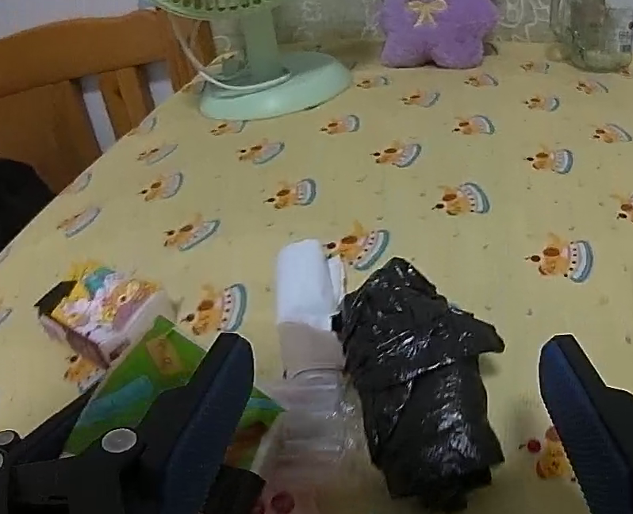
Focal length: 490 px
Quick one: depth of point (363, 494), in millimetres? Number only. 165
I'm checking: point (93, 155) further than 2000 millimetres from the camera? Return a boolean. False
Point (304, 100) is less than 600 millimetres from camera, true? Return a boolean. True
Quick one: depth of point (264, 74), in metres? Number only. 0.501
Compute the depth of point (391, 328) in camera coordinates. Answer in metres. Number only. 0.178
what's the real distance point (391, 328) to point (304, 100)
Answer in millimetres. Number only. 346
